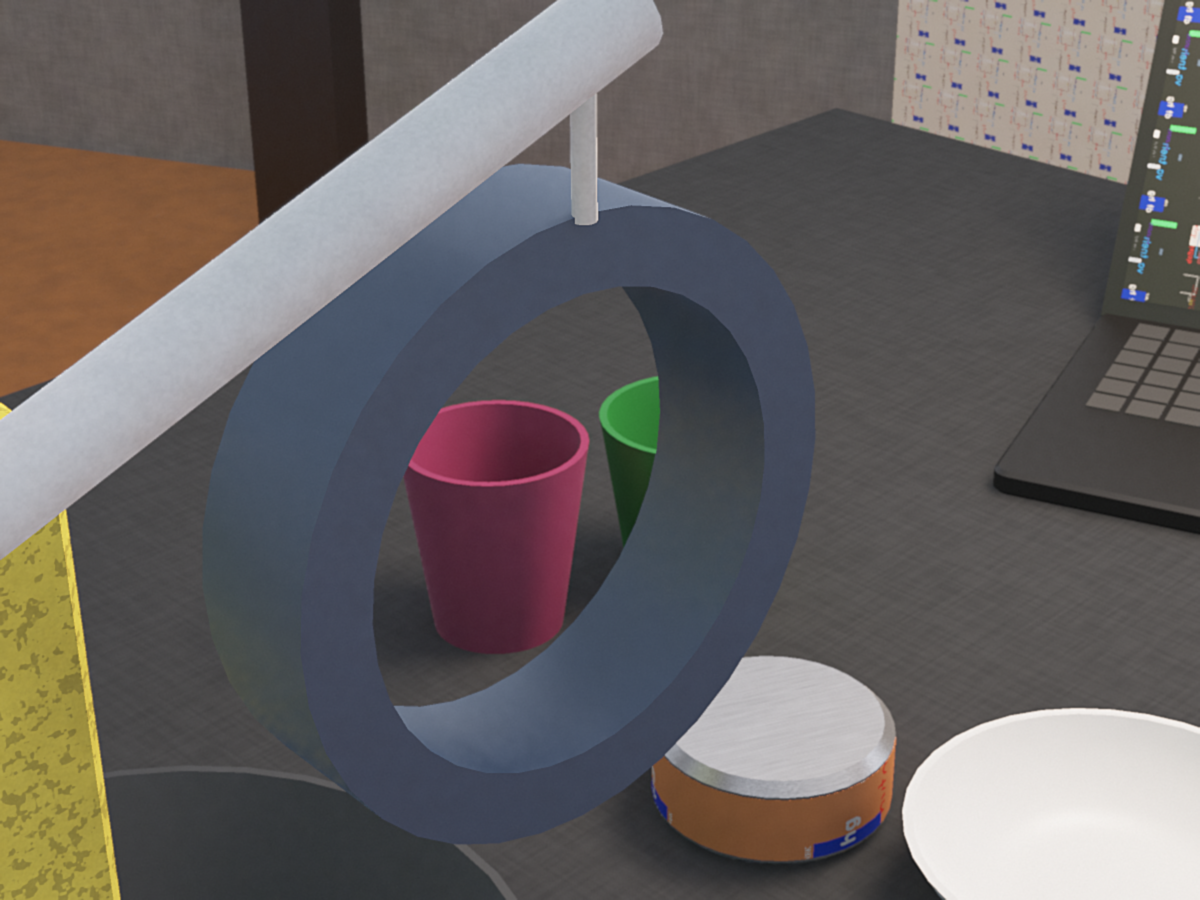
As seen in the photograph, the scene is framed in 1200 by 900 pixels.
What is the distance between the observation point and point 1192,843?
2.297ft

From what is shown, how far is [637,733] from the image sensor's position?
1.065ft

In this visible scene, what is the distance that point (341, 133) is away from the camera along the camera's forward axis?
3.415m

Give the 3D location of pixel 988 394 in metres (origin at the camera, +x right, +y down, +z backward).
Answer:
(0.196, -0.028, -1.035)

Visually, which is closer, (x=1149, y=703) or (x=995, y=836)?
(x=995, y=836)

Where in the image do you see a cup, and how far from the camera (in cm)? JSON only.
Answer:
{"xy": [497, 527], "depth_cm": 78.5}

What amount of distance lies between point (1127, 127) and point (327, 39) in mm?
1461

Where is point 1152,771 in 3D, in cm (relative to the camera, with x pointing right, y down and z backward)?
(19.3, 11.2, -71.8)

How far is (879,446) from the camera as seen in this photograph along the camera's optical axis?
0.984 metres

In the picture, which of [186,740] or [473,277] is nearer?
[473,277]

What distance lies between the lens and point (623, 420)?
864mm

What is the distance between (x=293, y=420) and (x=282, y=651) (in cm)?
3.1

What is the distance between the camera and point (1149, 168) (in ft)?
3.569

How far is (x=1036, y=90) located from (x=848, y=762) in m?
1.880

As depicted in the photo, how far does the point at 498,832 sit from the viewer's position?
1.016 ft

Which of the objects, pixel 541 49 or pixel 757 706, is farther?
pixel 757 706

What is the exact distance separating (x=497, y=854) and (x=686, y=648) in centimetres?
39.6

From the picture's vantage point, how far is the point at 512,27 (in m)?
3.889
